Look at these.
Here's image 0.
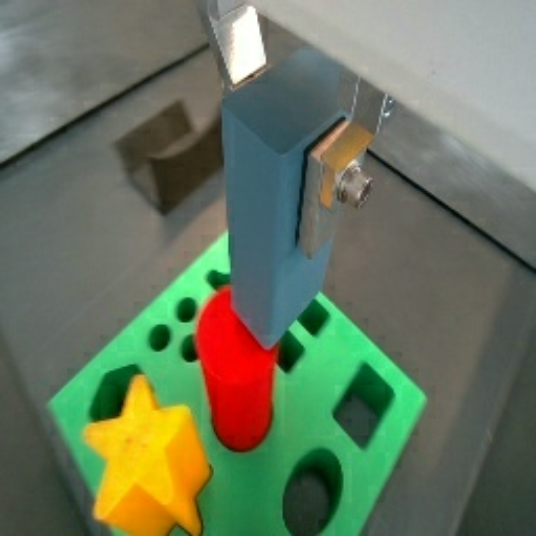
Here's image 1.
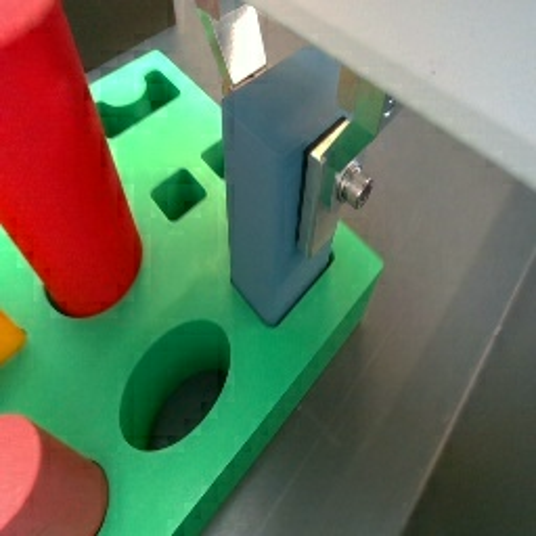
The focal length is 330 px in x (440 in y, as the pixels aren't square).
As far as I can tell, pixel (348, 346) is 0.212 metres from the camera.
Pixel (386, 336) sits 0.215 metres from the camera.
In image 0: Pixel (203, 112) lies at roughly 0.553 metres from the camera.
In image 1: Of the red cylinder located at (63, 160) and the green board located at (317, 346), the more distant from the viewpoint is the green board.
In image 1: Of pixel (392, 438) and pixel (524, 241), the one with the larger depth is pixel (524, 241).
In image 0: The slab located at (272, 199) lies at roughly 0.119 metres from the camera.
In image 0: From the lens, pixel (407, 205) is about 0.462 metres away.
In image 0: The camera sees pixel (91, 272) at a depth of 0.395 metres.
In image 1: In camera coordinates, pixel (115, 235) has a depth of 0.149 metres.
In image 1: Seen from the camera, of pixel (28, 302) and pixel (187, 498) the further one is pixel (28, 302).
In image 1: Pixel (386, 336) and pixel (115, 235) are 0.169 metres apart.
